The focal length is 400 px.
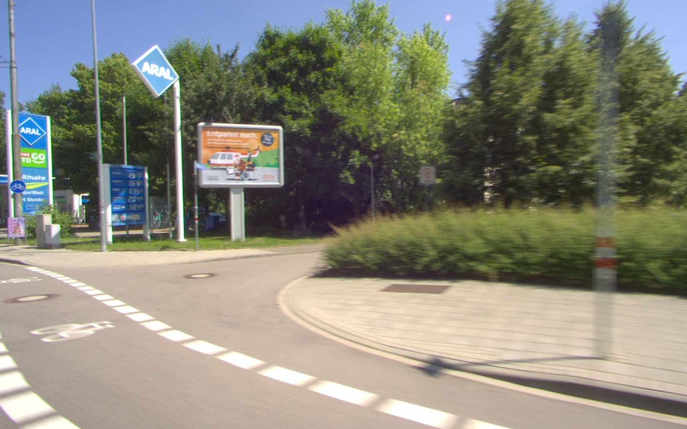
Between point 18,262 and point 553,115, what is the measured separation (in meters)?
17.2

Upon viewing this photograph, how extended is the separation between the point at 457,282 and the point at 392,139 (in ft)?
53.5

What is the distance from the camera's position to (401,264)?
8742 mm

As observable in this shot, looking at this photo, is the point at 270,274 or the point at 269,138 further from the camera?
the point at 269,138

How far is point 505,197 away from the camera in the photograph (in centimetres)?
1190

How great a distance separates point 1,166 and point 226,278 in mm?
79329

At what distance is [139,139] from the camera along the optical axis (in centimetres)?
2114

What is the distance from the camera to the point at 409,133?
879 inches

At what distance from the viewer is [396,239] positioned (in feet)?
30.2

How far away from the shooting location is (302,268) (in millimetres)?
11440

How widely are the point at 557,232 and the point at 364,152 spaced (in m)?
18.7

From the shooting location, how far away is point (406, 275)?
869cm

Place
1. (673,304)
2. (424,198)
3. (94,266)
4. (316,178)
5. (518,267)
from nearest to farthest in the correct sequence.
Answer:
(673,304) → (518,267) → (94,266) → (316,178) → (424,198)

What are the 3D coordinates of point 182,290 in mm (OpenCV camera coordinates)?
(-3344, 1510, 8163)

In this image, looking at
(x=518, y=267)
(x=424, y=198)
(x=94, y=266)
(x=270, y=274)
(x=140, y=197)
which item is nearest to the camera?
(x=518, y=267)

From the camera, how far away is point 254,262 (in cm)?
1268

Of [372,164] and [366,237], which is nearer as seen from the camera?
[366,237]

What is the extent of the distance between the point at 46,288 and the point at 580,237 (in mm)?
10677

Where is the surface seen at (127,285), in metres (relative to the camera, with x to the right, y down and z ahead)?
(-4.75, 1.51, 8.66)

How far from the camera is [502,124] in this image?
11.5 m

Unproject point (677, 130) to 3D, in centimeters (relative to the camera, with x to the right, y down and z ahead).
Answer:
(1317, -320, 1568)

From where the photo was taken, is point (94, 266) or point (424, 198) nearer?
point (94, 266)

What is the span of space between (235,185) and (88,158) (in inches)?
911
